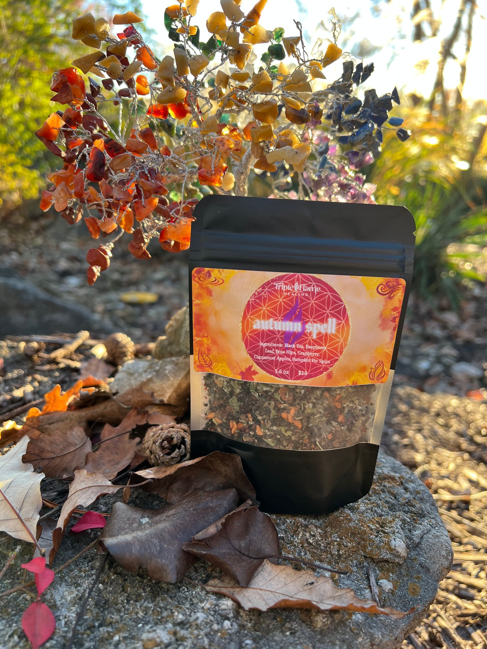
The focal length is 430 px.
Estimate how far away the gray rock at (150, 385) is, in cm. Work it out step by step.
Edge pixels: (110, 385), (190, 385)
True size ≈ 5.5 cm
Size in pixels = 190 − 110 = 80 px
Depth = focal length × true size ÷ size in pixels = 430 × 5.5 ÷ 80 = 29.6 cm
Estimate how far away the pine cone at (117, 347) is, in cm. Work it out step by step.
Edge pixels: (119, 332), (119, 365)
True size ≈ 3.0 cm
Size in pixels = 365 − 332 = 33 px
Depth = focal length × true size ÷ size in pixels = 430 × 3.0 ÷ 33 = 39.1 cm
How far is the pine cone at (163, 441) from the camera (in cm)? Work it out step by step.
Edge pixels: (142, 444), (190, 444)
True size ≈ 2.6 cm
Size in pixels = 190 − 142 = 48 px
Depth = focal length × true size ÷ size in pixels = 430 × 2.6 ÷ 48 = 23.3 cm
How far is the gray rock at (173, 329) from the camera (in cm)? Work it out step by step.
Edge pixels: (187, 305), (187, 356)
True size ≈ 4.0 cm
Size in pixels = 356 − 305 = 51 px
Depth = focal length × true size ÷ size in pixels = 430 × 4.0 ÷ 51 = 33.7 cm
